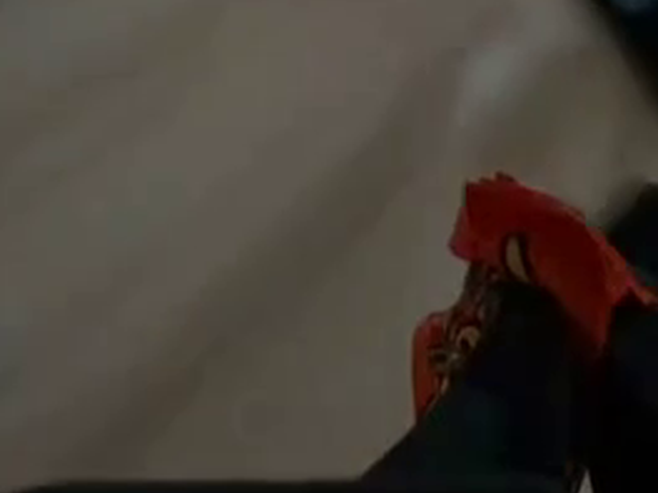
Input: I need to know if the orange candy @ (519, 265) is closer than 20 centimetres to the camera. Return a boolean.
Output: True
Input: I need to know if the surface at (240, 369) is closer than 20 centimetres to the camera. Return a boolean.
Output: False
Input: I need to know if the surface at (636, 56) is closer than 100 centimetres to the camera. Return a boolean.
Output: True
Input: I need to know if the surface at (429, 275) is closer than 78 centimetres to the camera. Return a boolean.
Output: True
